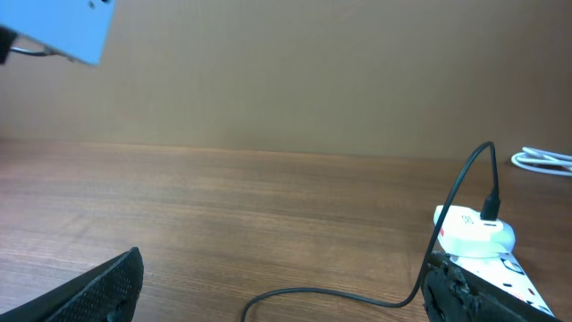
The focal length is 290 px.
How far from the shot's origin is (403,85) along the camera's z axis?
55.7 centimetres

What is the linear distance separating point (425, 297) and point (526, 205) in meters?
0.49

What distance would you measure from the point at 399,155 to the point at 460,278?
1.909 ft

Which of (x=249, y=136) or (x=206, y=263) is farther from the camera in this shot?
(x=249, y=136)

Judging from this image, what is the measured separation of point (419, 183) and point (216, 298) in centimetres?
39.3

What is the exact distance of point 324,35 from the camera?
54.5 centimetres

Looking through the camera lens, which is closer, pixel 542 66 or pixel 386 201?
pixel 386 201

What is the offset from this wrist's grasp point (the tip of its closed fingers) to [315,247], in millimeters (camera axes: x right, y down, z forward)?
(41, 78, 280)

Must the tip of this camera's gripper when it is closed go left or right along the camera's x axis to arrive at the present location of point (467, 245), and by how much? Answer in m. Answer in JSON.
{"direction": "right", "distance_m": 0.199}

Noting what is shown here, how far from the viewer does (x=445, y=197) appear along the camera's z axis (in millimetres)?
476

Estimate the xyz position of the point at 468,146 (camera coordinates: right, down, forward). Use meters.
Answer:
(0.377, -0.028, 0.585)

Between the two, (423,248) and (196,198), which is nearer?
(423,248)

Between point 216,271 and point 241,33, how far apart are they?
0.45 m

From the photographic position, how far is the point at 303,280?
0.33m

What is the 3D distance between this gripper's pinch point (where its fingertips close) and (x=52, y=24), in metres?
0.23

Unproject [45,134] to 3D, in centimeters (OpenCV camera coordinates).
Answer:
(-64.3, -6.9, 77.5)

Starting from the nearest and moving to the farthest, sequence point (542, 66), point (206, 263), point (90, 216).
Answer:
point (206, 263), point (90, 216), point (542, 66)

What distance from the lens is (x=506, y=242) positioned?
0.30 metres

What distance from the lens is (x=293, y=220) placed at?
1.406 ft

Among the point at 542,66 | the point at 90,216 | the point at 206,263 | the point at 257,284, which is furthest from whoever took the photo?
the point at 542,66

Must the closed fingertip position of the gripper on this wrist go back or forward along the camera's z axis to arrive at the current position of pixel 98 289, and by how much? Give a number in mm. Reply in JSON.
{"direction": "back", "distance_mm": 22}

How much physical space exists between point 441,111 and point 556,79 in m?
0.19

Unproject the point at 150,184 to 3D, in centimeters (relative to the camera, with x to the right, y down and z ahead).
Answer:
(-24.9, 4.6, 54.2)

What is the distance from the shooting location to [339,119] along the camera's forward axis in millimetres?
609

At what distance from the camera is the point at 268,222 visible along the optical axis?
0.43m

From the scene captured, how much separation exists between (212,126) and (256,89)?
140mm

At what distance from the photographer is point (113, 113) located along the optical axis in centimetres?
70.5
